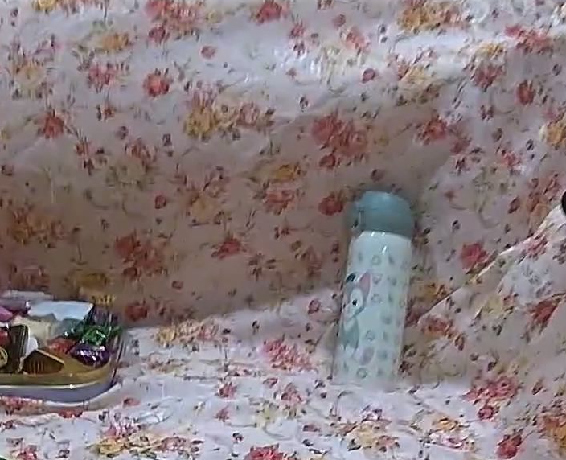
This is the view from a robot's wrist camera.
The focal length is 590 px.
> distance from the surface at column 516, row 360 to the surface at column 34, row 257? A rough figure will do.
about 51cm
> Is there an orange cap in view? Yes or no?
no
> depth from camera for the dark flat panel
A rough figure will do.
can't see any dark flat panel
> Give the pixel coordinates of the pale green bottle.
column 373, row 293
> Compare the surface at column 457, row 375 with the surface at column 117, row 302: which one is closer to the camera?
the surface at column 457, row 375
